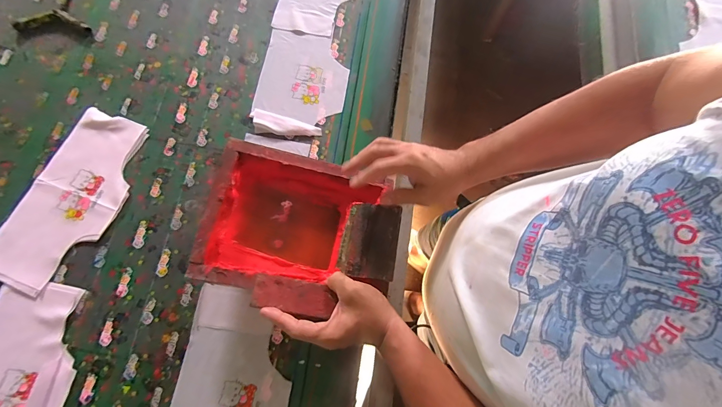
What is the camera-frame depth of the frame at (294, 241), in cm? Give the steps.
Edges: (203, 212), (395, 263)
True size across the view ≈ 29.6 cm
Size in the image = sqrt((395 - 203)^2 + (263 - 212)^2) = 199 px
Focal length ≈ 320 px
Distance from the camera = focal length * true size / size in the image = 320 * 29.6 / 199 = 47.6 cm
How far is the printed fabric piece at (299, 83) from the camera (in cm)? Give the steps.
Edges: (310, 34), (292, 135)
True size across the view ≈ 19.4 cm
Size in the image = sqrt((310 - 292)^2 + (135 - 34)^2) = 103 px
Distance from the camera = focal length * true size / size in the image = 320 * 19.4 / 103 = 60.3 cm
